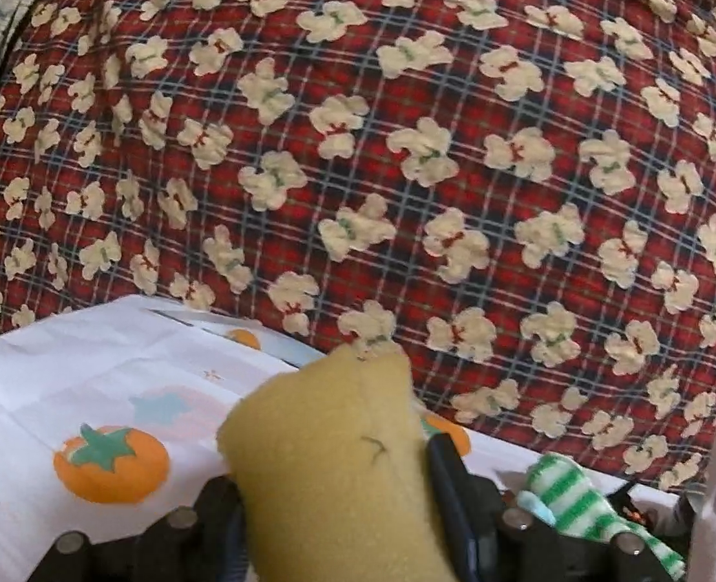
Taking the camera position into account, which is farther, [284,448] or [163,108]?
[163,108]

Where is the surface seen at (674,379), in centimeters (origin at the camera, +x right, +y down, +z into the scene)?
(41.6, 9.8, 38.5)

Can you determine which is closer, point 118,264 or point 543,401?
point 543,401

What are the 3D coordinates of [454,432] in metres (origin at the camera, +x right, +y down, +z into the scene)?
(0.114, 0.162, 0.428)

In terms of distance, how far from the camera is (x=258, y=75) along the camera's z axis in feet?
1.325

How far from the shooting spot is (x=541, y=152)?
1.215ft

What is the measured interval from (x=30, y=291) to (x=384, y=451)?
72.0cm

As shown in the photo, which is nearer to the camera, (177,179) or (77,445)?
(77,445)

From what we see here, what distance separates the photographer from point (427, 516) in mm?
76

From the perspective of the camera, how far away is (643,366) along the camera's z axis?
1.260 ft

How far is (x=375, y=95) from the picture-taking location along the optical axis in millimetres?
388

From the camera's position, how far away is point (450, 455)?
0.306ft

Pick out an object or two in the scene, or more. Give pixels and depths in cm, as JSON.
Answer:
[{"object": "sponge", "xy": [342, 484], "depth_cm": 7.6}]

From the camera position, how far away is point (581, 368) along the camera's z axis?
1.311 ft

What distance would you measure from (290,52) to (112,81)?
0.287m

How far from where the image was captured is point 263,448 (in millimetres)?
83

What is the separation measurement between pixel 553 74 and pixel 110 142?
603mm

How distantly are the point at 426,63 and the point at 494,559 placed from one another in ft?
1.430
